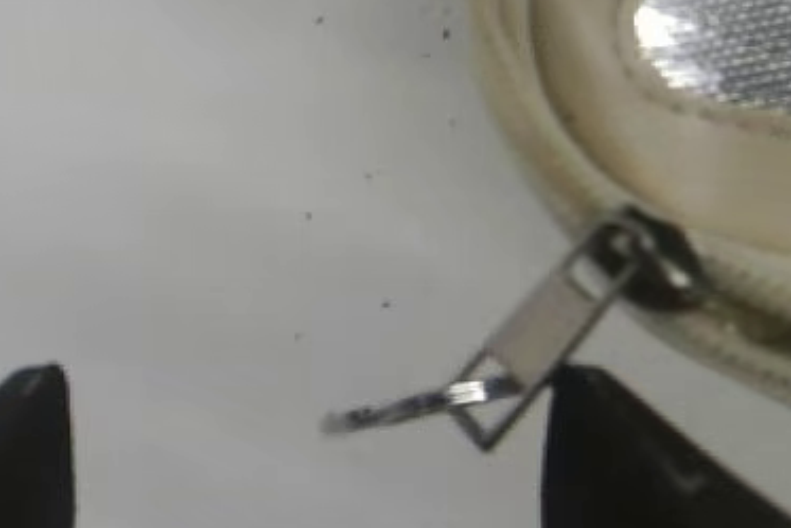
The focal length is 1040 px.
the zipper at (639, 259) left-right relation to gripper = right
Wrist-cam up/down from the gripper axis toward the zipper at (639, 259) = up
